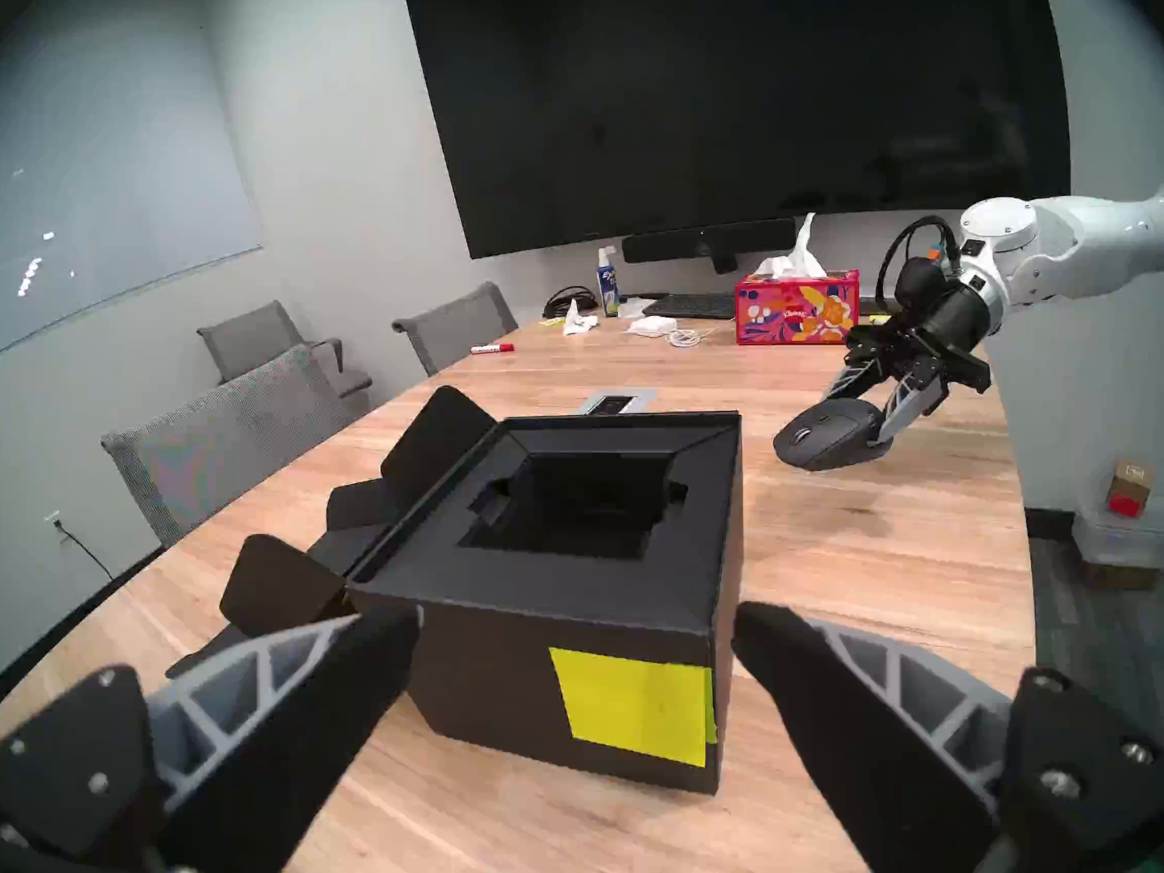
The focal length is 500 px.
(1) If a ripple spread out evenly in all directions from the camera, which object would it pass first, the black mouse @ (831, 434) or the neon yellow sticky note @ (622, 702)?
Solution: The neon yellow sticky note.
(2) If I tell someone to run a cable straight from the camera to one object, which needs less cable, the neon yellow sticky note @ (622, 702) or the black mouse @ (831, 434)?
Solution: The neon yellow sticky note.
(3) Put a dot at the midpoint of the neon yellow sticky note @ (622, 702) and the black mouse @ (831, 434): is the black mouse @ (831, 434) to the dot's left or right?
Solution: Right.
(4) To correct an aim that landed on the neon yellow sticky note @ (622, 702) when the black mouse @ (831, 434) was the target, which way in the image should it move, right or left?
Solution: Right.
